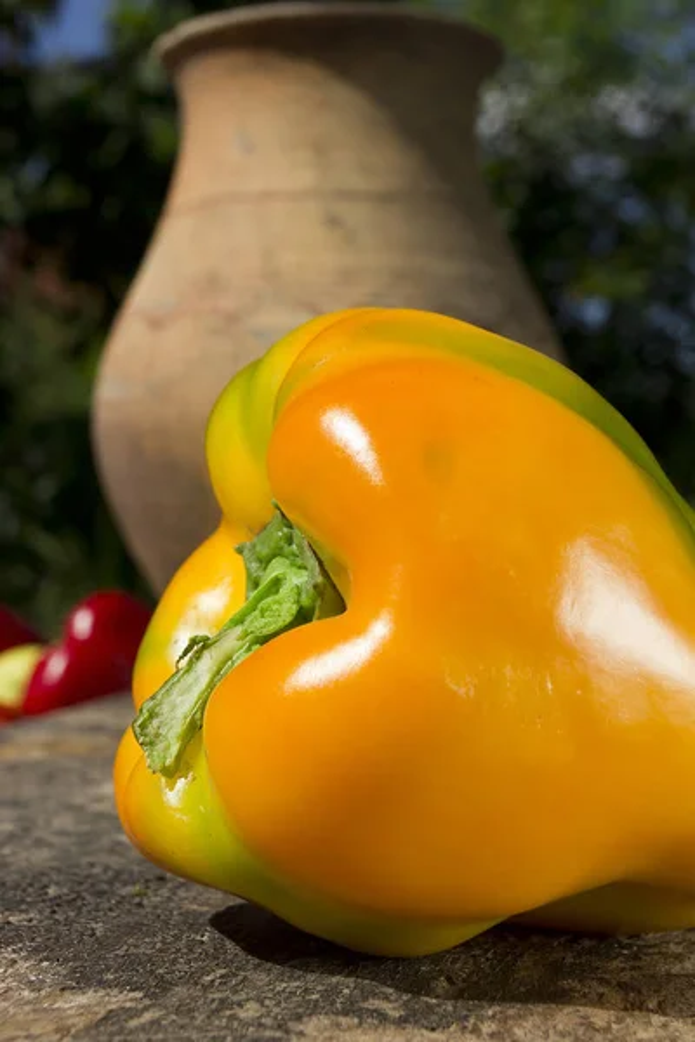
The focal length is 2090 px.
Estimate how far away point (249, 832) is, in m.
0.282
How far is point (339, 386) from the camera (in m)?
0.292
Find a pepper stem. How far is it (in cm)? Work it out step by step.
Pixel: (237, 639)
Edges: (146, 758), (306, 542)
Size in the image = √((306 − 146)² + (758 − 542)²) = 269 px
Physical size ≈ 3.8 cm
Distance from the camera = focal length × physical size / size in the image = 2090 × 3.8 / 269 = 29.5 cm
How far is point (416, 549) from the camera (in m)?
0.282
